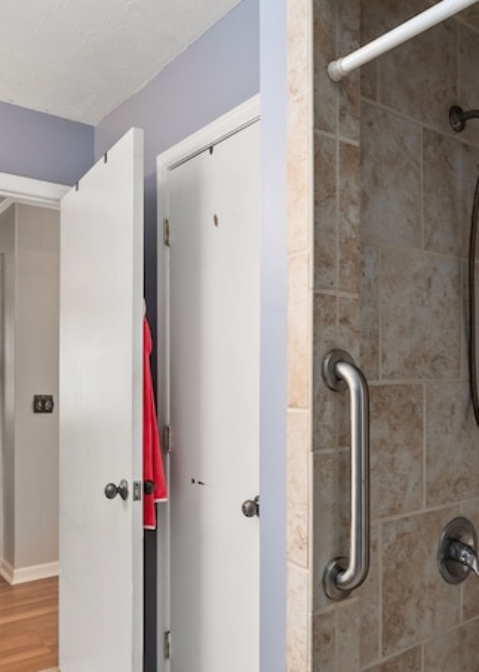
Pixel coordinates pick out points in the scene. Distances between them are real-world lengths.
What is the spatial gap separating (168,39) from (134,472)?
146 centimetres

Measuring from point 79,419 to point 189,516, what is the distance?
0.60 meters

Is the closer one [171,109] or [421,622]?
[421,622]

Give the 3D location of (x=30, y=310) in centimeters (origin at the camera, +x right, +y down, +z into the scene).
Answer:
(-135, -13, 423)

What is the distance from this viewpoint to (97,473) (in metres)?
2.20

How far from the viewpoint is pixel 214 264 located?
6.74 ft

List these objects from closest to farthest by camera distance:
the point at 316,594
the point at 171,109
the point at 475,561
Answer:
the point at 316,594 → the point at 475,561 → the point at 171,109

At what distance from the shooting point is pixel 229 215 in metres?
2.00

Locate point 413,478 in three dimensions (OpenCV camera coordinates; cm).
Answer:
(39, 32, 137)

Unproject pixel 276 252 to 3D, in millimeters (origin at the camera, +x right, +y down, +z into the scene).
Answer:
(76, -156, 1270)

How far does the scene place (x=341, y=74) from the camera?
1.21 m

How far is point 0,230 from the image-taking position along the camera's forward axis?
4.57 metres

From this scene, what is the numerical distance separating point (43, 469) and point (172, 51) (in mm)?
2805

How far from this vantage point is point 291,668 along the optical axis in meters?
1.11

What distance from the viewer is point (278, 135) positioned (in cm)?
130

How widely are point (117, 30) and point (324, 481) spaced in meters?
1.78

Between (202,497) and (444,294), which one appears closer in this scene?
(444,294)

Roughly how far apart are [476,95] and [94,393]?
1502 millimetres

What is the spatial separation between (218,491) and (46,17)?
1.61 meters

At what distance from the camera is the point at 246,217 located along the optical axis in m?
1.92

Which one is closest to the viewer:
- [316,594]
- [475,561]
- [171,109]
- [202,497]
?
[316,594]

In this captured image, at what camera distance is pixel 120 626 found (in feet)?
6.37

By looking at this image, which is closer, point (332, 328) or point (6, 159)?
point (332, 328)
